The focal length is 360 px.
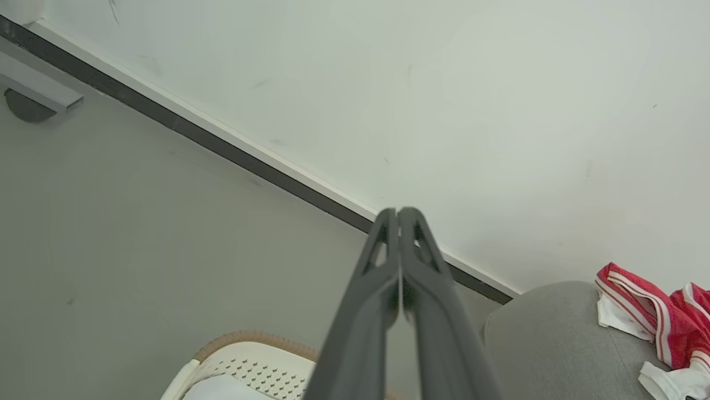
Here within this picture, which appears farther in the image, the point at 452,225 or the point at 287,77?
the point at 452,225

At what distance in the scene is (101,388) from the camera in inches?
17.05

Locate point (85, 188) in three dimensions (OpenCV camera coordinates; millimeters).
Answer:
(-409, -17, 578)

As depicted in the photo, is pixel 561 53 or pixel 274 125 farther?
pixel 274 125

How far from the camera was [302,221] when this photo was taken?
785 mm

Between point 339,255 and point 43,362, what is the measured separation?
1.590 feet

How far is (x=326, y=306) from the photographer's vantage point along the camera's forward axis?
2.231 ft

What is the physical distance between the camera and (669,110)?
23.64 inches

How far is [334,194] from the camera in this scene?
79.9 centimetres

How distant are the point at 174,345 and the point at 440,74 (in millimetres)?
585

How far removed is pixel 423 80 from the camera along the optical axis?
631mm

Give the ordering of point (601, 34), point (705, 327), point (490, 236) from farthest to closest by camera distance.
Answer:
point (490, 236)
point (601, 34)
point (705, 327)

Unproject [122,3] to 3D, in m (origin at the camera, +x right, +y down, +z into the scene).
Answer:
(-0.386, -0.327, 0.613)

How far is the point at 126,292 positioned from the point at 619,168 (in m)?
0.897

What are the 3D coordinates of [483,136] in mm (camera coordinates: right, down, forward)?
(253, -125, 685)

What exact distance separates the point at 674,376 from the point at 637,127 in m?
0.447

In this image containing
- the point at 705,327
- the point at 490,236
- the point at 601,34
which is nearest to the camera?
the point at 705,327

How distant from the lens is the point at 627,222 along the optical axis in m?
0.771

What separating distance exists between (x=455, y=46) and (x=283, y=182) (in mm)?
445

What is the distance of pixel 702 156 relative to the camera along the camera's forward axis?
646 millimetres

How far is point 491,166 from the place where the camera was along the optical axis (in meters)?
0.723

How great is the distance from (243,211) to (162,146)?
0.634ft

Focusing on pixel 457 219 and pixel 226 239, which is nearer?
pixel 226 239
